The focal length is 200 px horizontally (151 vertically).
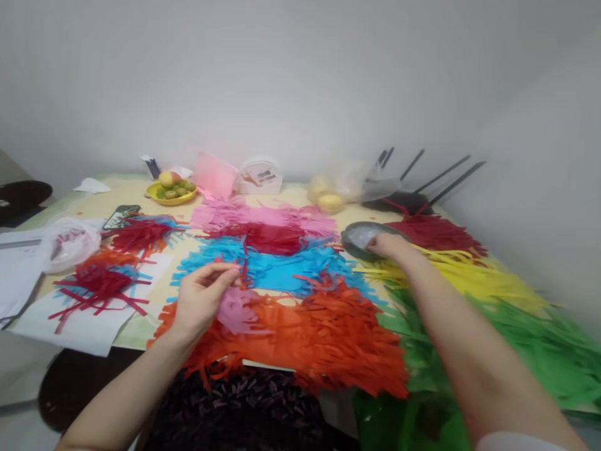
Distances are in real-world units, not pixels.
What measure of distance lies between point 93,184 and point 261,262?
82.8cm

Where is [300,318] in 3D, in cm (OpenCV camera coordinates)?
(-0.2, 25.0, 42.0)

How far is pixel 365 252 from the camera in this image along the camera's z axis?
59.3 cm

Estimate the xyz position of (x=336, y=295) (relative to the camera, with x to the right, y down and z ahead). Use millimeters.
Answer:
(72, 203, 475)

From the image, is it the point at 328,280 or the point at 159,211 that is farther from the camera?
the point at 159,211

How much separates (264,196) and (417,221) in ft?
1.731

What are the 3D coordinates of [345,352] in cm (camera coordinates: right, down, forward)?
(7.3, 29.6, 38.7)

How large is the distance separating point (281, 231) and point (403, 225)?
15.92 inches

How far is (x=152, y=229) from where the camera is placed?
0.472 metres

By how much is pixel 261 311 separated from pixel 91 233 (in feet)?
1.654

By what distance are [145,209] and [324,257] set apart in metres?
0.629

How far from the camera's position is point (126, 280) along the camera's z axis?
0.350 metres

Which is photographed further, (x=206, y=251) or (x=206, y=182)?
(x=206, y=182)

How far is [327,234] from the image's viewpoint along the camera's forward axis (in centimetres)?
65.9

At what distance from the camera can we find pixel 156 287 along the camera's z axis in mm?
390

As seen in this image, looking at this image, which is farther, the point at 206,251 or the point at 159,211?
the point at 159,211

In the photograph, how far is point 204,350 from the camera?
31.4cm

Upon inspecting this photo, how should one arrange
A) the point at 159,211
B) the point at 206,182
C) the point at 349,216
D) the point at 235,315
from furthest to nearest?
the point at 349,216 > the point at 206,182 > the point at 159,211 > the point at 235,315

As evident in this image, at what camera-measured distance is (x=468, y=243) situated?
30.41 inches

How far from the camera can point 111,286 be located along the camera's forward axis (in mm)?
324

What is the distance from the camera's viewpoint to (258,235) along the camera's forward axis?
1.923 feet

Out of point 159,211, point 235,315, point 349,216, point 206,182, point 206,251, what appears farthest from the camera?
point 349,216

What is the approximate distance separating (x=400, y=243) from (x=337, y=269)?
149mm
